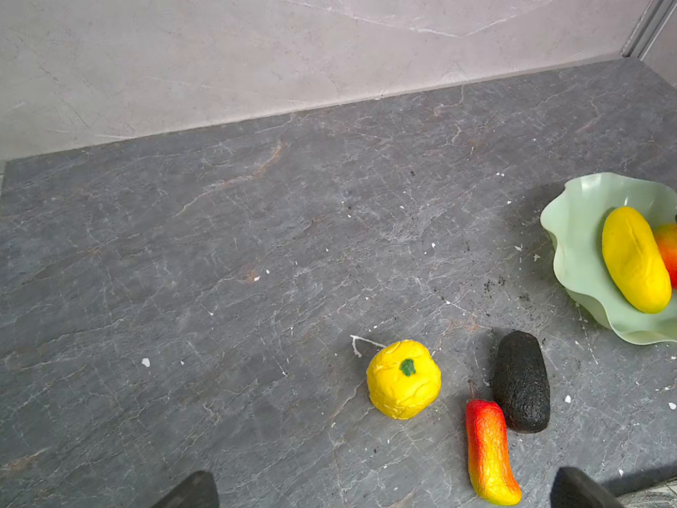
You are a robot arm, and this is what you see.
Operator: To turn away from the red-orange oblong fake fruit located at (490,474), should the wrist camera pan right or left?
Robot: left
Operator: Which image half, left or right, should the arm drop a lid in so it is on the other side from the red-orange oblong fake fruit located at (490,474)?
Robot: left
